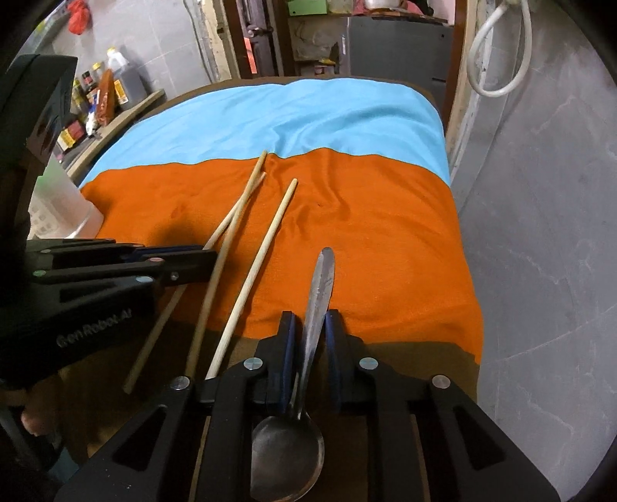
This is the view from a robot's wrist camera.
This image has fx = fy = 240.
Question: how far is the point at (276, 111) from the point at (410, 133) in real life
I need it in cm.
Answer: 14.5 centimeters

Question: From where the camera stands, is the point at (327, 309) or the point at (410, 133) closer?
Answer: the point at (327, 309)

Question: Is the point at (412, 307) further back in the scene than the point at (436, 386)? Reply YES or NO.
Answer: YES

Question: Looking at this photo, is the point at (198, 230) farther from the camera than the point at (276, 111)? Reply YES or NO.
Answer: NO

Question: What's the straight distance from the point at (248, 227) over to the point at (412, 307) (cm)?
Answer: 11.6 centimeters

